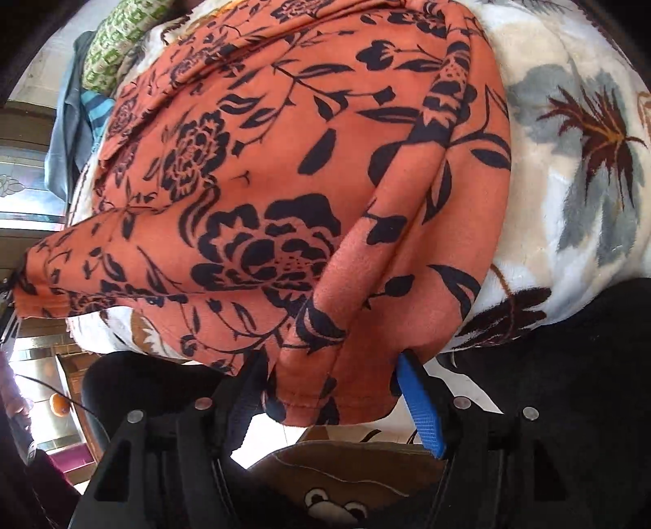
How much distance separates the camera from the spot at x=469, y=142? (Unit: centimeters) Tell me briefly. Maybe 7.6 centimeters.
What distance separates the spot at x=458, y=318 from the camera? (Unit: centimeters) Tell me briefly. Somewhere near 9.9 centimeters.
Estimate the camera's range to the spot at x=260, y=258. (Unit: centimeters) Tell me briefly. About 11.7 centimeters.
The spot at x=456, y=289 — depth? (Unit: centimeters) Answer in a sentence. The camera is 9.4 centimeters from the spot at x=456, y=289.
how far away is the spot at x=260, y=258 from the spot at x=423, y=284
(Unit: centimeters) Tell me briefly. Around 7.6 centimeters.
How far away from the viewer does the spot at x=447, y=97 sit? (Unit: centimeters) Tell me briefly. Maybe 7.4 centimeters.
What's the camera depth reading for the spot at x=423, y=284? (Unit: centimeters) Answer in a sentence. The depth is 9.7 centimeters.
